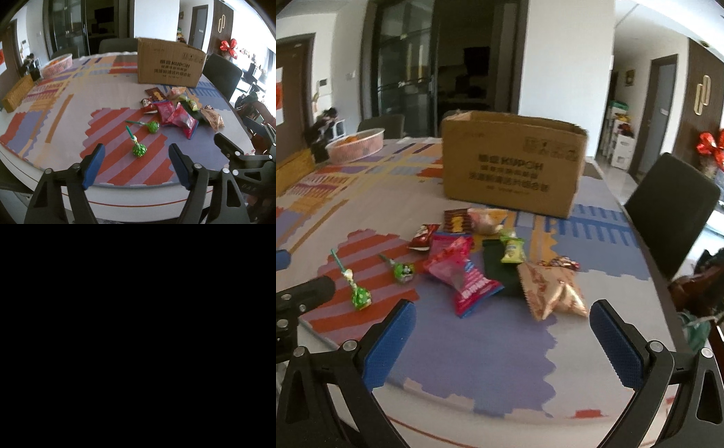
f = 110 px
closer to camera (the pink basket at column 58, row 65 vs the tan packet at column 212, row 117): the tan packet
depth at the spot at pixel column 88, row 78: 39.4 cm
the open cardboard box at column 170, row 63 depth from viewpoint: 29.2 cm
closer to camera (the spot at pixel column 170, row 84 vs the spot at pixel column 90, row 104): the spot at pixel column 90, row 104
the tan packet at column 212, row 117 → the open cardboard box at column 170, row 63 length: 20.2 cm
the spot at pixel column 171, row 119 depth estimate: 21.5 cm
